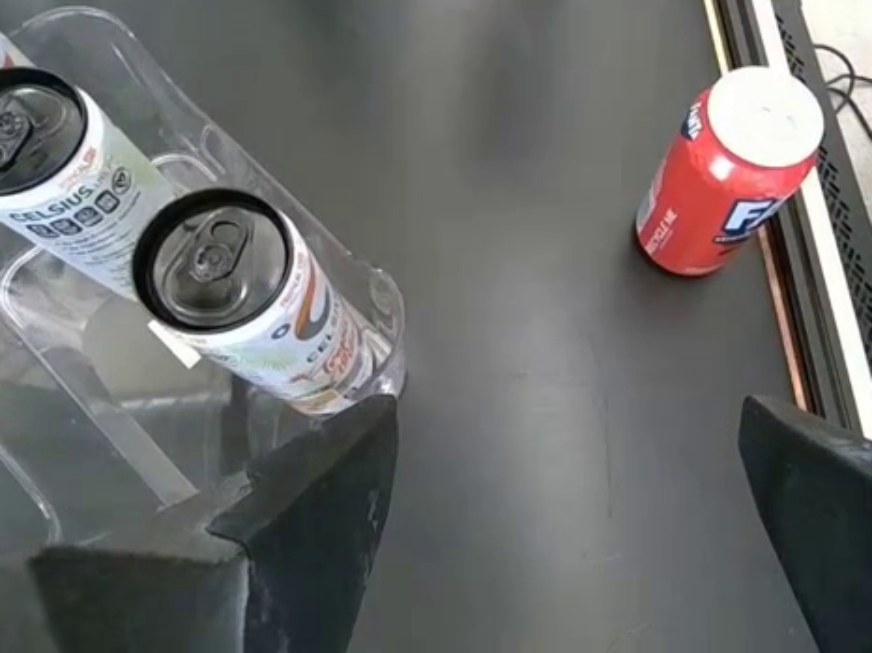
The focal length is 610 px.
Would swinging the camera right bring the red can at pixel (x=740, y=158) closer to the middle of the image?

yes

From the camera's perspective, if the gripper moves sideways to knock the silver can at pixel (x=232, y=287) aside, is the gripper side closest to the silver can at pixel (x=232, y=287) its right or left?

left

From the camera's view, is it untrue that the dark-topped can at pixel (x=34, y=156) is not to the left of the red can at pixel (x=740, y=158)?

yes

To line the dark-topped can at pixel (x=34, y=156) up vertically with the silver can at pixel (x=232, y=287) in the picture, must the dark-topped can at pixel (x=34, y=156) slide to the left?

no

